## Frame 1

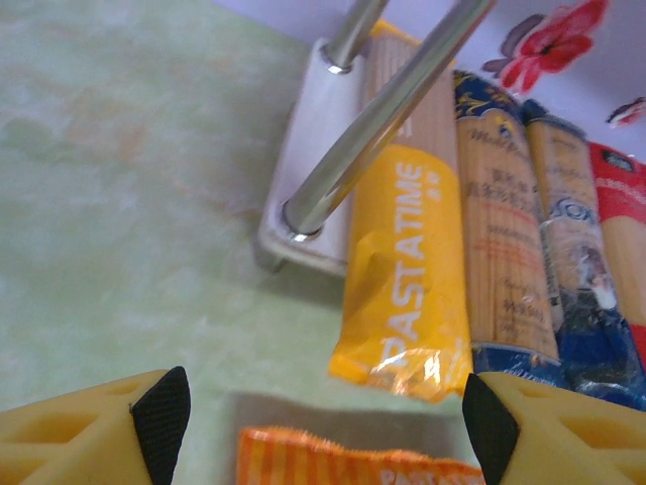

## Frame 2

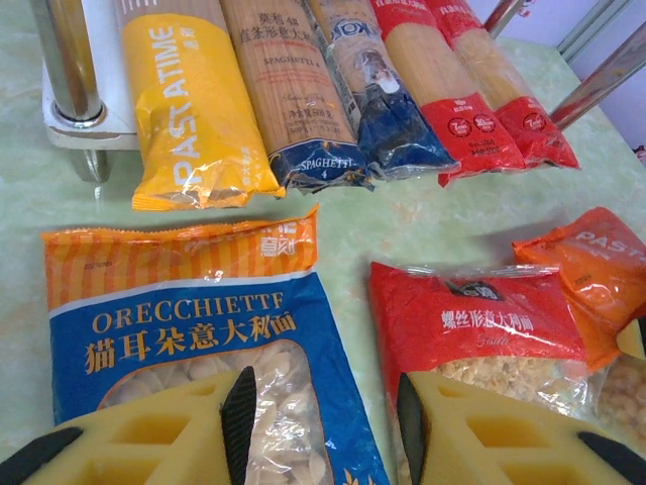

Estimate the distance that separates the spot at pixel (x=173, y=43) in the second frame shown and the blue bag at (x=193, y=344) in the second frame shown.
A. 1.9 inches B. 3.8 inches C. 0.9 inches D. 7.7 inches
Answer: D. 7.7 inches
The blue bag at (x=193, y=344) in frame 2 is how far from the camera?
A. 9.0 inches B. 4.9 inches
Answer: A. 9.0 inches
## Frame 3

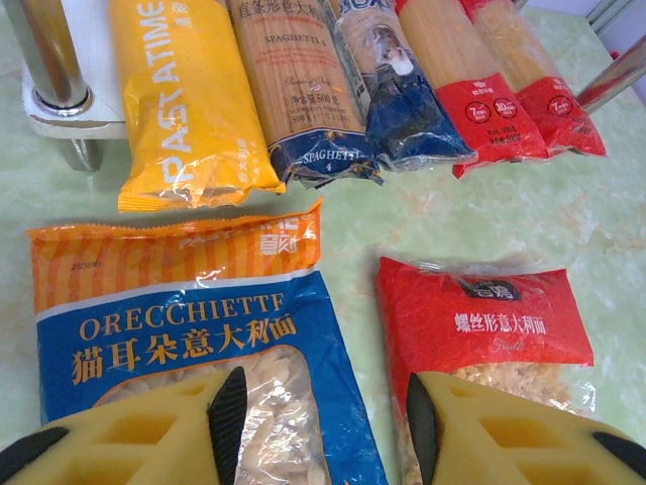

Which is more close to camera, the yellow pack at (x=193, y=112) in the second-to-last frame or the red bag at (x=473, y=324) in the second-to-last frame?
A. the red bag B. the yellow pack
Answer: B. the yellow pack
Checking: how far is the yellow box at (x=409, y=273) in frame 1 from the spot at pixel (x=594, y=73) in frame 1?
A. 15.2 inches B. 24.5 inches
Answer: A. 15.2 inches
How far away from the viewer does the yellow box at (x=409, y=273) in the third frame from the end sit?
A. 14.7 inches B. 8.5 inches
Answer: B. 8.5 inches
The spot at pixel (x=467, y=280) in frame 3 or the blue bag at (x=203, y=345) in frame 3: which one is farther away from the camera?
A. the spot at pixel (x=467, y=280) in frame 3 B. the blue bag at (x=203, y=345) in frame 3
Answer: A. the spot at pixel (x=467, y=280) in frame 3
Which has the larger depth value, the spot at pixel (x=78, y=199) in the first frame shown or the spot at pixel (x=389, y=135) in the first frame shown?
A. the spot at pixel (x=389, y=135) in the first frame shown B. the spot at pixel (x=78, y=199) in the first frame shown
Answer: B. the spot at pixel (x=78, y=199) in the first frame shown
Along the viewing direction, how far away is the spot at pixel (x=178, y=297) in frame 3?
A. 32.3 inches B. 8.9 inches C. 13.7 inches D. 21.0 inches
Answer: B. 8.9 inches
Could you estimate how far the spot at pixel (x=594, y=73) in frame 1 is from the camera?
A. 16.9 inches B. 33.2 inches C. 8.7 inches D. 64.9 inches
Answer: A. 16.9 inches
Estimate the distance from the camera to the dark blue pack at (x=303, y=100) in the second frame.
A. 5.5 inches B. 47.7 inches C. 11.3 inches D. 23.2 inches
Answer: C. 11.3 inches
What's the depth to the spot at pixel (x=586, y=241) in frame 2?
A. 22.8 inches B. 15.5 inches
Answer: B. 15.5 inches
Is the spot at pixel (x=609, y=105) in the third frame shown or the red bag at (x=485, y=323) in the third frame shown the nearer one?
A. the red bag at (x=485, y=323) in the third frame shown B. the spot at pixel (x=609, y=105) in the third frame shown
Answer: A. the red bag at (x=485, y=323) in the third frame shown
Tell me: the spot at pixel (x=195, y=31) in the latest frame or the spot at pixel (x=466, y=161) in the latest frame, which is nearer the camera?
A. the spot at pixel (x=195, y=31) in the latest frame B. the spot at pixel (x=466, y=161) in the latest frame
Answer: A. the spot at pixel (x=195, y=31) in the latest frame
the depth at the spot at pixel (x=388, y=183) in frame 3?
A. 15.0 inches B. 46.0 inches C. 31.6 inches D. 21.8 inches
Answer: A. 15.0 inches
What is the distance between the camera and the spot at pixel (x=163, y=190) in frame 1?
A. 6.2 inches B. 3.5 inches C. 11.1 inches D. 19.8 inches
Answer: C. 11.1 inches
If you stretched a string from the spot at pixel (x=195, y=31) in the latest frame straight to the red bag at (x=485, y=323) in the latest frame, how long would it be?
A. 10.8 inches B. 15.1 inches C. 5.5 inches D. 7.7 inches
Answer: A. 10.8 inches
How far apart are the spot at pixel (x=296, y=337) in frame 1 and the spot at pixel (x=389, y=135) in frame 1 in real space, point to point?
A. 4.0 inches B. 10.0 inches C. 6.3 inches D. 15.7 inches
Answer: C. 6.3 inches
